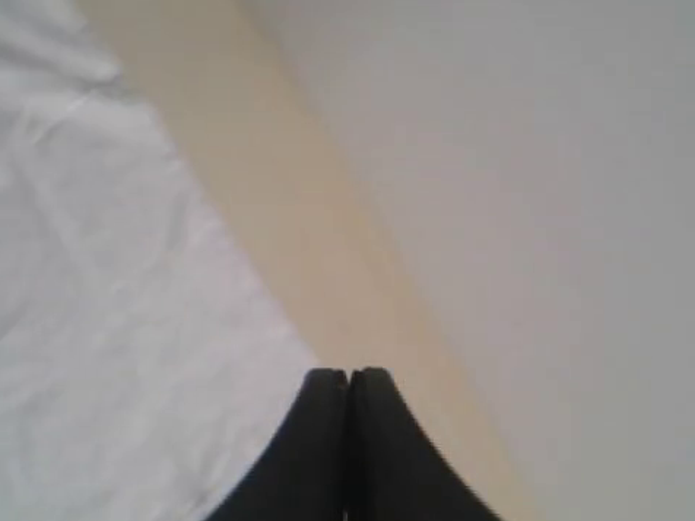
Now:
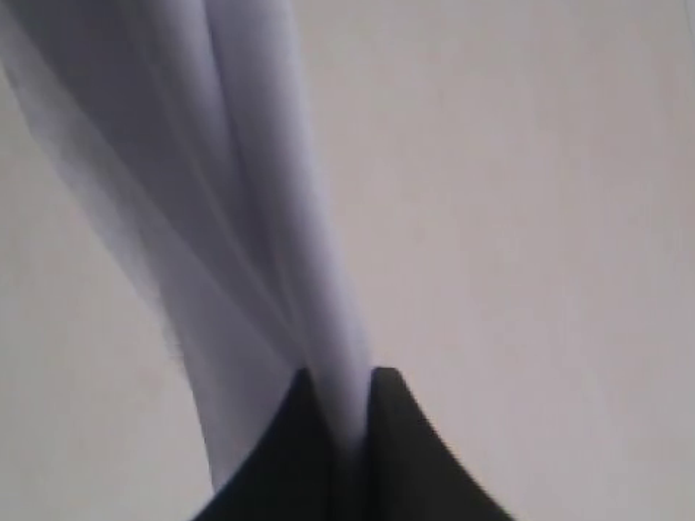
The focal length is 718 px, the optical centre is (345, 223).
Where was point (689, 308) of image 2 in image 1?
[448, 444]
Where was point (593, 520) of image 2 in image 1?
out of view
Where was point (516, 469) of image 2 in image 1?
out of view
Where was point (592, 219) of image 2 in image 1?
hidden
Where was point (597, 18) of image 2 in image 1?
[303, 218]
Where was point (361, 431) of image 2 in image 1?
on the gripper
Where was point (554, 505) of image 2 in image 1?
out of view
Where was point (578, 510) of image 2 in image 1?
out of view
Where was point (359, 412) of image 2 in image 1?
on the gripper
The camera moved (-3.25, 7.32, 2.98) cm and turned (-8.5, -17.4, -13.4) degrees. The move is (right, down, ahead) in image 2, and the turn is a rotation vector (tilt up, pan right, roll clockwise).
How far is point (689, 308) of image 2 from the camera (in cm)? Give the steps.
In image 1: (448, 444)
Lens distortion: small
Without the rotation = (448, 444) rotated by (8.5, 17.4, 13.4) degrees = (631, 390)
Disparity in y = 390 − 308 = 82 px
Pixels from centre = 390 − 223 = 167 px
Depth = (focal length × move down − pixels from centre × move ahead) ÷ disparity = (718 × 7.32 − 167 × 2.98) ÷ 82 = (5255.76 − 497.66) ÷ 82 = 4758.1 ÷ 82 = 58.0 cm
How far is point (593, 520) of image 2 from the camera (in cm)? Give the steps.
In image 1: out of view, so can't triangulate
Depth by eye ≈ 54.7 cm
